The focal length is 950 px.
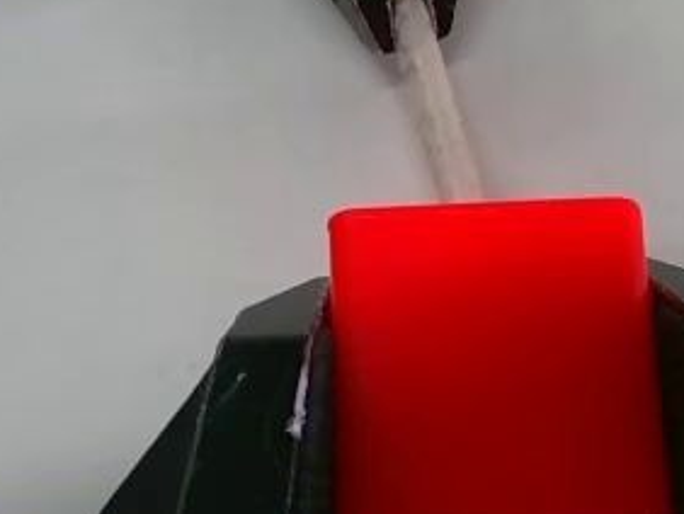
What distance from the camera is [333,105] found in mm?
113

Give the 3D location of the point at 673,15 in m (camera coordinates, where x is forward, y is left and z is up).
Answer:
(0.112, -0.040, 0.029)

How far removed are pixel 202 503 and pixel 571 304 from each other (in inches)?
1.41

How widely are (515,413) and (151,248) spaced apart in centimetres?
5.0

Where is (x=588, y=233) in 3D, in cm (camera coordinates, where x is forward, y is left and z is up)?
(8.3, -2.2, 0.2)

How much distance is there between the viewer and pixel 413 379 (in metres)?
0.082

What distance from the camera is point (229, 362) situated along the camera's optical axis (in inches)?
3.00

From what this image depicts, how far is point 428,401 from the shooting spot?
0.268ft

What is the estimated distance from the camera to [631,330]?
0.266 ft

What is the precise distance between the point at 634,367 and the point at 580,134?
37 mm

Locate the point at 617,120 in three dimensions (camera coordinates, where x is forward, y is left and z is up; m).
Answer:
(0.109, -0.032, 0.016)

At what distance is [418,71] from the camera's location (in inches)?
4.30

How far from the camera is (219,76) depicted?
11.6cm

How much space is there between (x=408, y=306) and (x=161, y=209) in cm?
4.1

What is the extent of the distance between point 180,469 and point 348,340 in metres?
0.021

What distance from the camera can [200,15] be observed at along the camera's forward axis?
0.387 feet

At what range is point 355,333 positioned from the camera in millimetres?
83

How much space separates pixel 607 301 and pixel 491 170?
0.100 feet
